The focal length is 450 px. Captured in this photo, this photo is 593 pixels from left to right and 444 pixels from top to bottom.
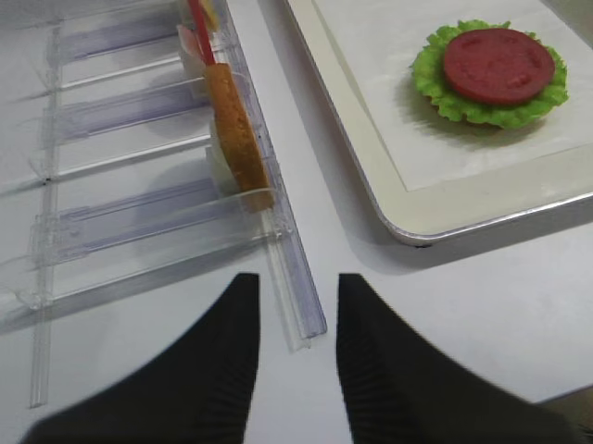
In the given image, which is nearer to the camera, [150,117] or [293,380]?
[293,380]

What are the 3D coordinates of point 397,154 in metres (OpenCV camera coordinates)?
(0.077, -0.035, 0.348)

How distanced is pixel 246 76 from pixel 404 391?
14.93 inches

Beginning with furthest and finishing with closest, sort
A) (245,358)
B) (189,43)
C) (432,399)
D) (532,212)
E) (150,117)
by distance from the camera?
(150,117)
(189,43)
(532,212)
(245,358)
(432,399)

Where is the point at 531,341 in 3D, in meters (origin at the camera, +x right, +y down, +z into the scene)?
(0.137, 0.083, 0.268)

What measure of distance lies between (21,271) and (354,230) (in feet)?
0.775

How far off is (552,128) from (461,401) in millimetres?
344

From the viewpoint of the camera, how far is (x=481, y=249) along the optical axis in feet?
0.994

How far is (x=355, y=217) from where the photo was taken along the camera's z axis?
0.324 m

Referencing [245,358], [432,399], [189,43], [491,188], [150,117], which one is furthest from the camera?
[150,117]

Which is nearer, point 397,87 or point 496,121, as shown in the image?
point 496,121

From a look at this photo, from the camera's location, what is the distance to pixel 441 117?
364 millimetres

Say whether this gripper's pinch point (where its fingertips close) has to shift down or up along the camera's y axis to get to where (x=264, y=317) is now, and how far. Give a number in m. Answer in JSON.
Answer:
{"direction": "down", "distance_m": 0.047}

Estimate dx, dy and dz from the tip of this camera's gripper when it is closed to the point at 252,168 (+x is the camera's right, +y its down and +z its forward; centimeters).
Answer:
(-2.7, -4.7, 14.5)

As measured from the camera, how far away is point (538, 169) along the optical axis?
13.00 inches

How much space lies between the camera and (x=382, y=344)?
8.1cm

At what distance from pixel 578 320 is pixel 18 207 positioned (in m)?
0.397

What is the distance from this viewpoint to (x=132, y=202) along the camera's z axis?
348 millimetres

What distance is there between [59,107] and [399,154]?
11.93 inches

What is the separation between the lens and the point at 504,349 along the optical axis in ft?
0.877

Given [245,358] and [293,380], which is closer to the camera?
[245,358]

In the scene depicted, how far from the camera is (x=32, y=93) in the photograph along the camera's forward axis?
0.426m

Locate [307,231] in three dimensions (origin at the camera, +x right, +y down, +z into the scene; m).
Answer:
(0.007, 0.022, 0.321)

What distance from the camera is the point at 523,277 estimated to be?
0.290 metres

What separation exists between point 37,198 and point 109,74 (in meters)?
0.142

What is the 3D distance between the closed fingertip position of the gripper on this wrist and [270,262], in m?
0.191

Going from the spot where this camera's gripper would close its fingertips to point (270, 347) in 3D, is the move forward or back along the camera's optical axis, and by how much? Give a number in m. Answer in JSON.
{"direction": "forward", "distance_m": 0.158}
